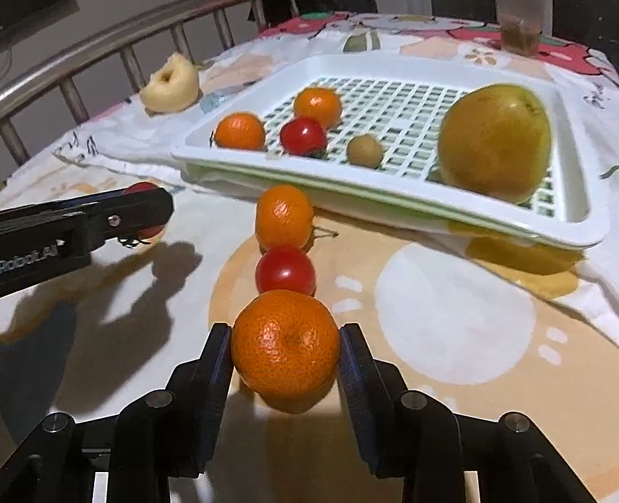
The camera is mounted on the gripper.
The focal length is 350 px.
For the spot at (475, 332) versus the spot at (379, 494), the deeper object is the spot at (475, 332).
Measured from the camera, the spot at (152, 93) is 0.39 m away.
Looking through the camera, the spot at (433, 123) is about 0.27 m away.
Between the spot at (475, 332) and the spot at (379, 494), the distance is 0.09 m.
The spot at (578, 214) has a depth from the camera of 0.16 m.
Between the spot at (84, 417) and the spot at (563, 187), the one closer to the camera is the spot at (84, 417).
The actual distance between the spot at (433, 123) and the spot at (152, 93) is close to 0.34 m.
